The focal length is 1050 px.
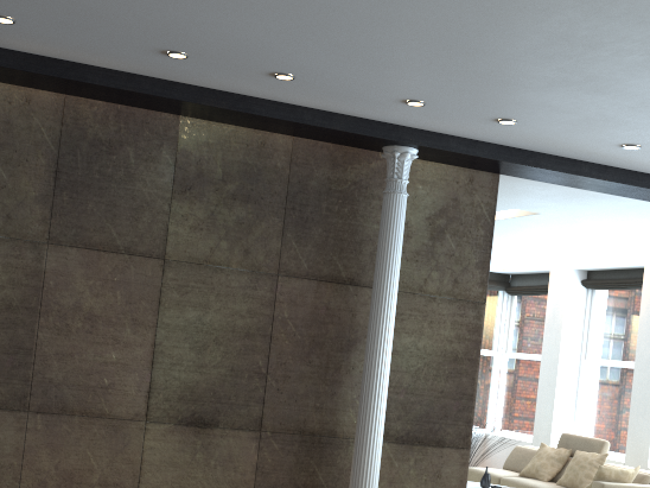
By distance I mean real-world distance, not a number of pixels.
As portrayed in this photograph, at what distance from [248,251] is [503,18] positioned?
8.75ft

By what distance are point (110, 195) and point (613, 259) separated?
770 cm

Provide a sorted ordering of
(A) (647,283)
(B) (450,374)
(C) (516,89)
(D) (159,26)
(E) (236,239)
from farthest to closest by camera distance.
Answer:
(A) (647,283) → (B) (450,374) → (E) (236,239) → (C) (516,89) → (D) (159,26)

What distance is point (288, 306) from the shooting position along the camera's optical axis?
6.75 meters

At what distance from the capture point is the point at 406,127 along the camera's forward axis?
6658mm

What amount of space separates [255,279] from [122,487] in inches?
60.5

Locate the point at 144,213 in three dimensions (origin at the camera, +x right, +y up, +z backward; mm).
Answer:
(-1108, 189, -6406)

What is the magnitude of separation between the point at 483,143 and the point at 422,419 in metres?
1.86

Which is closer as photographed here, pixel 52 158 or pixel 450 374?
pixel 52 158

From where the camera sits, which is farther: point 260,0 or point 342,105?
point 342,105

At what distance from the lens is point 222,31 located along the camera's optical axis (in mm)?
5038

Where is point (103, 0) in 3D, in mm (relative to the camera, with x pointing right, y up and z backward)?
(-992, 1087, -4738)

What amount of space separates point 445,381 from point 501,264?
735cm

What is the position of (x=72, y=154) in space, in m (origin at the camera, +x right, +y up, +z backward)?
(-1.51, 0.53, -6.26)

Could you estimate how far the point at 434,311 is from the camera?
23.5 feet

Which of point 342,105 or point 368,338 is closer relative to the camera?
point 342,105

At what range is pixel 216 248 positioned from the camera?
6.57 meters

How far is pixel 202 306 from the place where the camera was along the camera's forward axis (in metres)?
6.52

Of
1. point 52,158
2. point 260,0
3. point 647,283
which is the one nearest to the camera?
point 260,0

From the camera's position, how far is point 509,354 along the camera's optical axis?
1544 cm

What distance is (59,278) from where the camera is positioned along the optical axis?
6.18 metres

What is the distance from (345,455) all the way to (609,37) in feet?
11.0

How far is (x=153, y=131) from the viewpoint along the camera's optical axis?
254 inches
